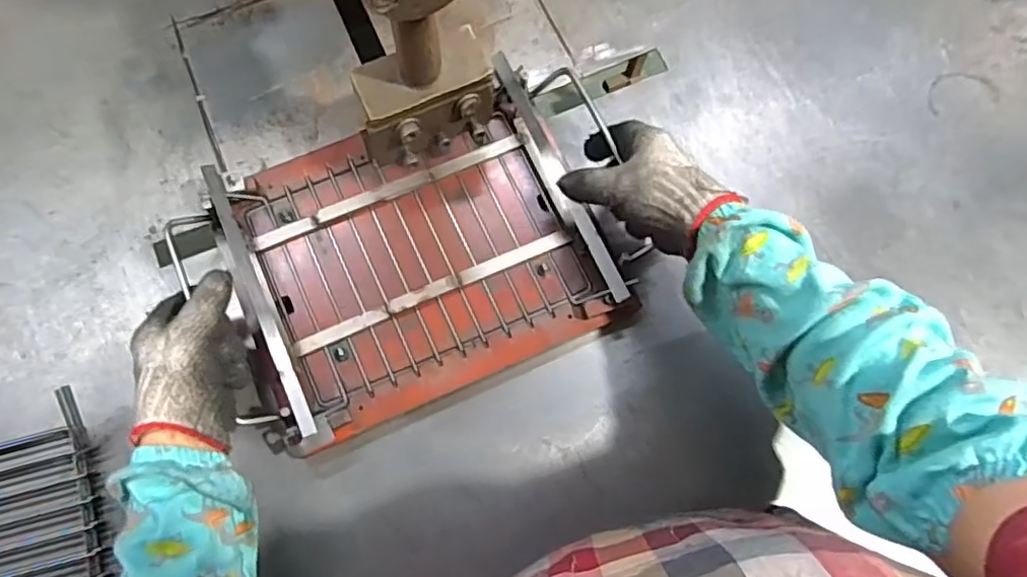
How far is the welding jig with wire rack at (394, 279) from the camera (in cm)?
51.0
